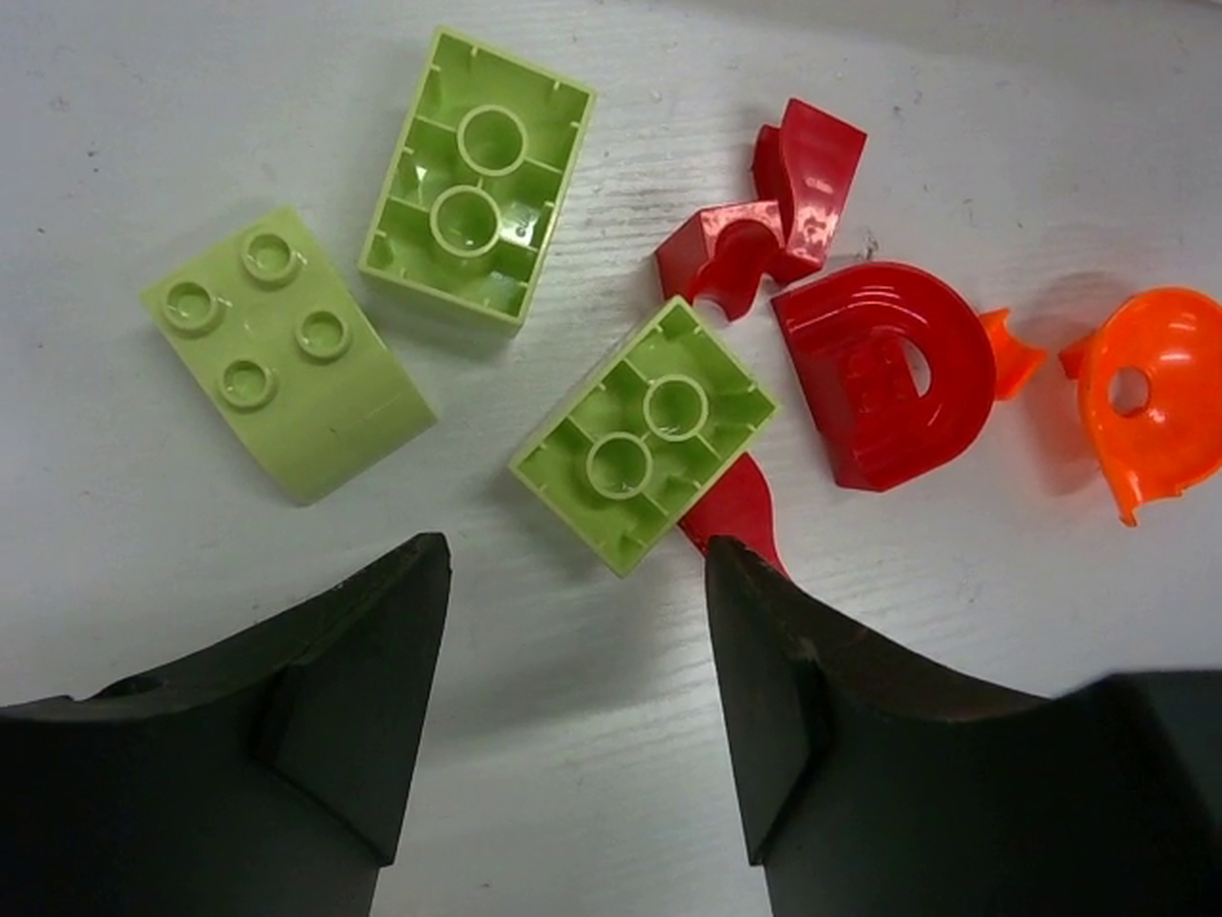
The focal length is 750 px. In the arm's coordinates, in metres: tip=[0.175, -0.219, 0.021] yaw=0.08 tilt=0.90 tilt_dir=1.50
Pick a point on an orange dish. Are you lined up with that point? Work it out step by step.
Orange dish: at (1146, 402)
Where the gripper would land if lowered straight down: (586, 550)
Gap right in the picture ≈ 0.145 m
Gap up in the picture ≈ 0.033 m
Picture right, in the arm's axes = (cos(yaw), sin(yaw)) = (cos(0.08), sin(0.08)) = (0.997, 0.080)
Picture up, in the arm's axes = (-sin(yaw), cos(yaw)) = (-0.080, 0.997)
Move = gap right · picture right + gap up · picture up = 0.145 · (0.997, 0.080) + 0.033 · (-0.080, 0.997) = (0.142, 0.045) m
Target = tip + move = (0.175, -0.219) + (0.142, 0.045) = (0.317, -0.174) m
Length of the move = √(0.142² + 0.045²) = 0.149 m
Lined up (within 0.02 m)? 0.149 ≥ 0.02, so no
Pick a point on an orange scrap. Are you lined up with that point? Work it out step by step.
Orange scrap: at (1014, 354)
Where the gripper would land if lowered straight down: (586, 550)
Gap right in the picture ≈ 0.108 m
Gap up in the picture ≈ 0.045 m
Picture right, in the arm's axes = (cos(yaw), sin(yaw)) = (cos(0.08), sin(0.08)) = (0.997, 0.080)
Picture up, in the arm's axes = (-sin(yaw), cos(yaw)) = (-0.080, 0.997)
Move = gap right · picture right + gap up · picture up = 0.108 · (0.997, 0.080) + 0.045 · (-0.080, 0.997) = (0.104, 0.054) m
Target = tip + move = (0.175, -0.219) + (0.104, 0.054) = (0.279, -0.165) m
Length of the move = √(0.104² + 0.054²) = 0.117 m
Lined up (within 0.02 m)? 0.117 ≥ 0.02, so no
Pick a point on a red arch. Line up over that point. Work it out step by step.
Red arch: at (888, 375)
Where the gripper would land if lowered straight down: (586, 550)
Gap right in the picture ≈ 0.065 m
Gap up in the picture ≈ 0.037 m
Picture right, in the arm's axes = (cos(yaw), sin(yaw)) = (cos(0.08), sin(0.08)) = (0.997, 0.080)
Picture up, in the arm's axes = (-sin(yaw), cos(yaw)) = (-0.080, 0.997)
Move = gap right · picture right + gap up · picture up = 0.065 · (0.997, 0.080) + 0.037 · (-0.080, 0.997) = (0.062, 0.042) m
Target = tip + move = (0.175, -0.219) + (0.062, 0.042) = (0.237, -0.177) m
Length of the move = √(0.062² + 0.042²) = 0.075 m
Already lined up (within 0.02 m)? 0.075 ≥ 0.02, so no
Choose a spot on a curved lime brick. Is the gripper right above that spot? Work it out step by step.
Curved lime brick: at (289, 354)
Where the gripper would land if lowered straight down: (586, 550)
Gap right in the picture ≈ -0.055 m
Gap up in the picture ≈ 0.038 m
Picture right, in the arm's axes = (cos(yaw), sin(yaw)) = (cos(0.08), sin(0.08)) = (0.997, 0.080)
Picture up, in the arm's axes = (-sin(yaw), cos(yaw)) = (-0.080, 0.997)
Move = gap right · picture right + gap up · picture up = -0.055 · (0.997, 0.080) + 0.038 · (-0.080, 0.997) = (-0.058, 0.033) m
Target = tip + move = (0.175, -0.219) + (-0.058, 0.033) = (0.117, -0.186) m
Length of the move = √((-0.058)² + 0.033²) = 0.067 m
Lined up (within 0.02 m)? 0.067 ≥ 0.02, so no
